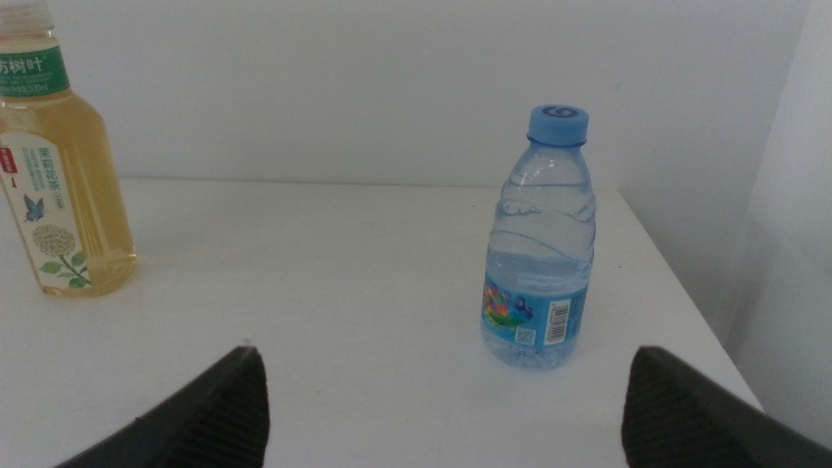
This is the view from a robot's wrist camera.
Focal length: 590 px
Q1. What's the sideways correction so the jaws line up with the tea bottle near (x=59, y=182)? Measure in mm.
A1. 247 mm to the left

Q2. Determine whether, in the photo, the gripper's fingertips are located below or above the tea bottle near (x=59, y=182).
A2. below

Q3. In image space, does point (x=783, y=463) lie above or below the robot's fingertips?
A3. below

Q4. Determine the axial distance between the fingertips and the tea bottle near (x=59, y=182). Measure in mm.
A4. ~281 mm

